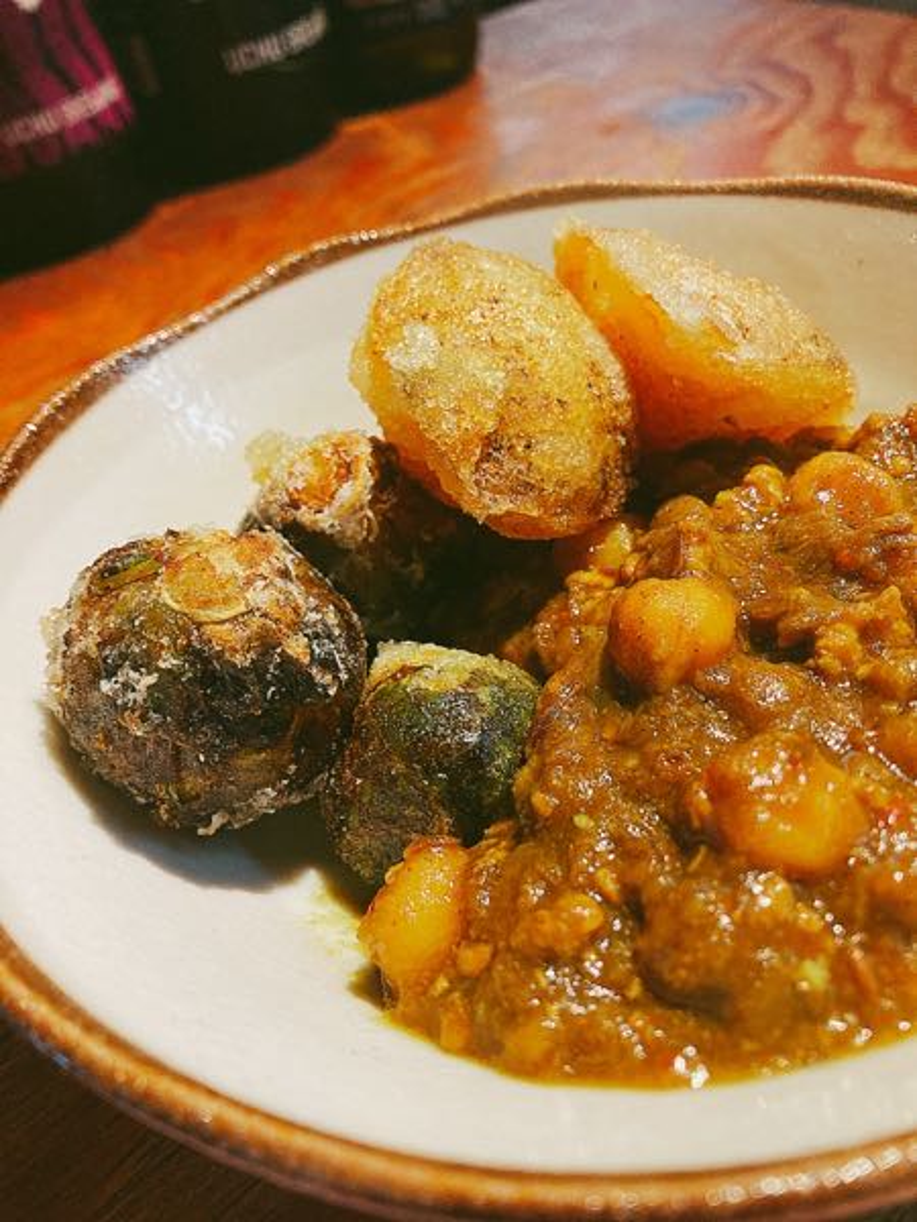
The Euclidean distance from the fried potato wedge at x=702, y=341 to the chickpea at x=781, y=805 measures 5.6 cm.
The distance between the camera and point x=21, y=907 comes out to 16.3 cm.
Looking at the chickpea at x=781, y=805 and the fried potato wedge at x=702, y=341, the one further back is the fried potato wedge.
The camera depth at point x=600, y=367 is 19.1 cm.
Point x=673, y=719 is at a depth of 16.5 cm.
